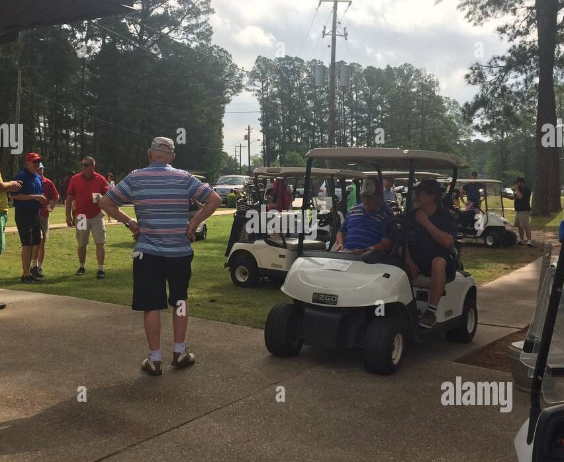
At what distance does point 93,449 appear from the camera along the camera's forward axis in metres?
3.96

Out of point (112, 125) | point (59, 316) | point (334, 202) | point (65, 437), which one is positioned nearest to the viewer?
point (65, 437)

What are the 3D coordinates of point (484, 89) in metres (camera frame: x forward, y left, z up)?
(24.53, -7.15, 5.01)

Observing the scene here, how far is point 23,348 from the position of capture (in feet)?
19.9

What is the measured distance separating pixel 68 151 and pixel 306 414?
5848cm

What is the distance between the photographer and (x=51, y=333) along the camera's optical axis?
6601 mm

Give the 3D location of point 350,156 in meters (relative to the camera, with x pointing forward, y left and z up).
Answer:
(5.98, -0.59, 0.64)

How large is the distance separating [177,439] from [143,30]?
56314 millimetres

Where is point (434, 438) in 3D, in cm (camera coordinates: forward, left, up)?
(427, -96, -130)

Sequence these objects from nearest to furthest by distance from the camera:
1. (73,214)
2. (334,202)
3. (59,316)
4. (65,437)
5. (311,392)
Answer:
(65,437) → (311,392) → (59,316) → (334,202) → (73,214)

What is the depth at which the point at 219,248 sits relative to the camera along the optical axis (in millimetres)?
15369

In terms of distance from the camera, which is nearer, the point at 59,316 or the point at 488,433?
the point at 488,433

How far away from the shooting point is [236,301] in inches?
348

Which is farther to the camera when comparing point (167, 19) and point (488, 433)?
point (167, 19)

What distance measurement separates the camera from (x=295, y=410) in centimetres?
469

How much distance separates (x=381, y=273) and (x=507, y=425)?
67.3 inches

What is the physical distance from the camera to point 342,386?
207 inches

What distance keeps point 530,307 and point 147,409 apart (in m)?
5.96

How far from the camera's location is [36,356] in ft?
19.2

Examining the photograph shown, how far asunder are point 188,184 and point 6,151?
43620 mm

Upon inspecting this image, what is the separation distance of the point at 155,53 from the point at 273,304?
1997 inches

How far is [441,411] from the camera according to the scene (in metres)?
4.77

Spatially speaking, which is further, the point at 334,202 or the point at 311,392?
the point at 334,202
